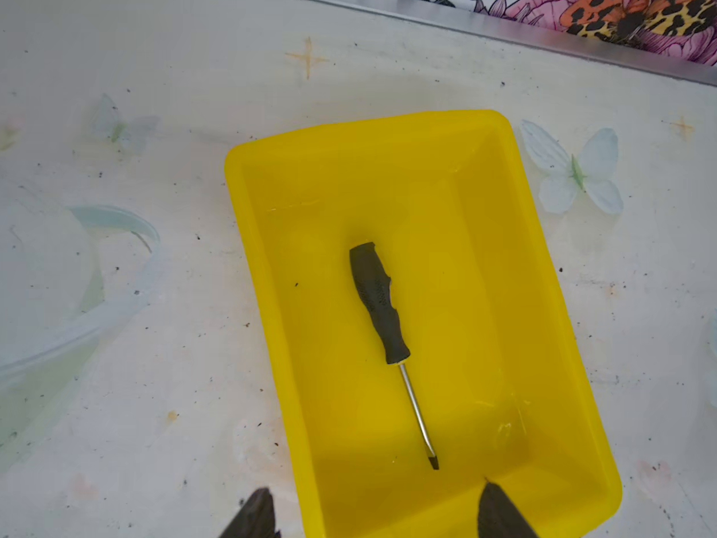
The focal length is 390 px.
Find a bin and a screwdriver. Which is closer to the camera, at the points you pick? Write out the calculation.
Bin: pixel (367, 156), depth ≈ 24.0 cm
Screwdriver: pixel (393, 340), depth ≈ 26.4 cm
Comparison: 24.0 < 26.4
Closer: bin
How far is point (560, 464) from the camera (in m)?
0.256
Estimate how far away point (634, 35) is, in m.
0.410
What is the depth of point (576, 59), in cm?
37.6
